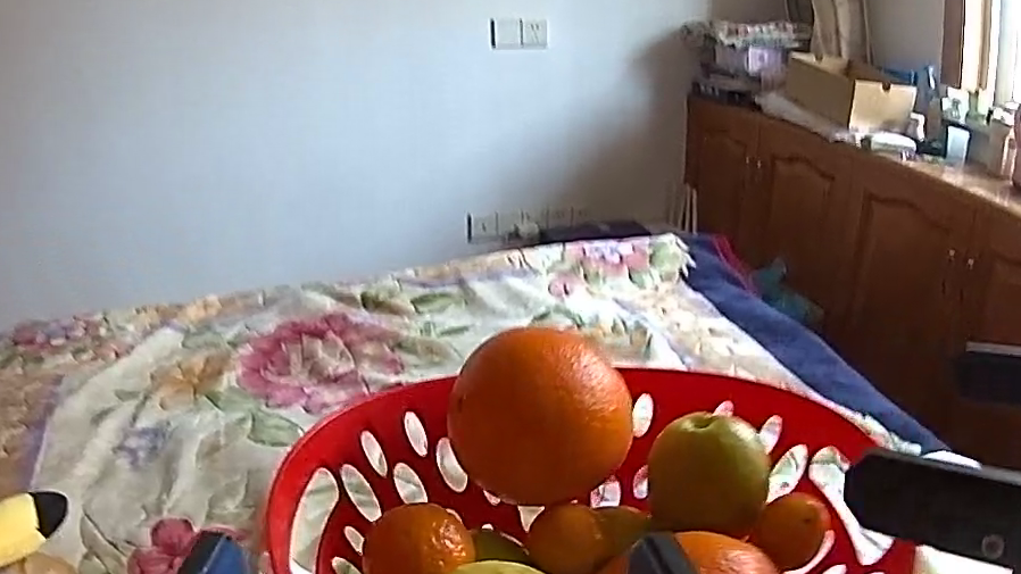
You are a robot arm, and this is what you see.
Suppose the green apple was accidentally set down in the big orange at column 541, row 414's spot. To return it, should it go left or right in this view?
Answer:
Right.
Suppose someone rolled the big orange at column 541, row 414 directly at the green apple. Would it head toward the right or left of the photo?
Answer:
Right.
